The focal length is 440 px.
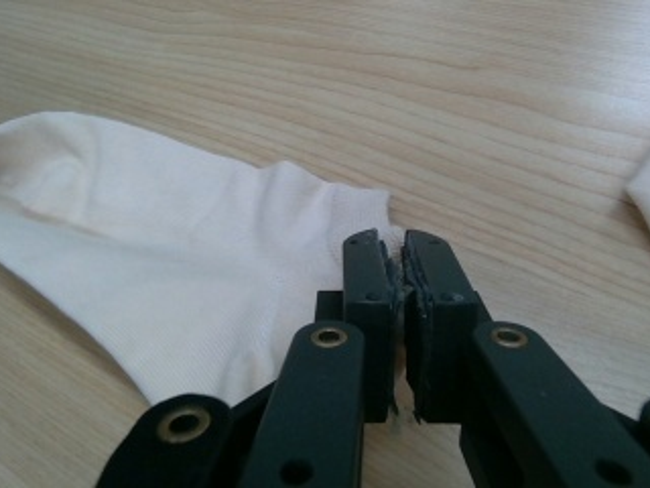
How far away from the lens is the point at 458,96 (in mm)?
174

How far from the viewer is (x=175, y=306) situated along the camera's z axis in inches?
5.26

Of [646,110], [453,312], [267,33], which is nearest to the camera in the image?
[453,312]

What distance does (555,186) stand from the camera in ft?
0.472

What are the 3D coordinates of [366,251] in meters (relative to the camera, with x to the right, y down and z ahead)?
(0.009, 0.002, 0.097)

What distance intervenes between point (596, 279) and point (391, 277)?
0.242 feet

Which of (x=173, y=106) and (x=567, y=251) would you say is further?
(x=173, y=106)

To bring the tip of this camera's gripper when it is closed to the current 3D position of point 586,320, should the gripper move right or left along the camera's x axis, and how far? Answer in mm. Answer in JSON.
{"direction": "right", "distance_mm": 57}

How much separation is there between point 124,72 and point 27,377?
0.493 feet

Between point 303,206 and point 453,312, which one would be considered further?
point 303,206

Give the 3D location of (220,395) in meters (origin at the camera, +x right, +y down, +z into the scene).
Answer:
(-0.025, 0.037, 0.109)

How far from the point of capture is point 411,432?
0.114 meters

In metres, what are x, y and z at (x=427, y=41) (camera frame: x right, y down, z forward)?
(0.046, -0.091, 0.194)

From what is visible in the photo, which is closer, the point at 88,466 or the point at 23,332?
the point at 88,466

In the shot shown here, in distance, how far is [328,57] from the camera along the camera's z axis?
20.2cm

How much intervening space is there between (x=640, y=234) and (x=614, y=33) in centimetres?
9.9

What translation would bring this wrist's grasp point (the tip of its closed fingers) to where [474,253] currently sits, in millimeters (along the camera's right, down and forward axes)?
(31, -6, 26)

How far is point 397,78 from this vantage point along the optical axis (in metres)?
0.186

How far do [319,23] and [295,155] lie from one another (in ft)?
0.280

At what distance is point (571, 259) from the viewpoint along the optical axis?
130 mm

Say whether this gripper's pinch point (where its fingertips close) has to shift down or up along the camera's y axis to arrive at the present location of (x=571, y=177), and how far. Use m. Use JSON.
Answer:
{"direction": "up", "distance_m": 0.031}

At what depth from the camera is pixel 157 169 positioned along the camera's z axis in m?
0.179

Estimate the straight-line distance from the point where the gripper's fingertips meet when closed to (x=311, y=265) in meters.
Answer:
0.031

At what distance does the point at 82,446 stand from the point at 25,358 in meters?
0.040

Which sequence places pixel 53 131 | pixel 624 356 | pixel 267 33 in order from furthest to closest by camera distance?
pixel 267 33 > pixel 53 131 > pixel 624 356

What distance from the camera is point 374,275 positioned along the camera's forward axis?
87 mm

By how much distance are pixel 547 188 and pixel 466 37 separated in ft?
0.286
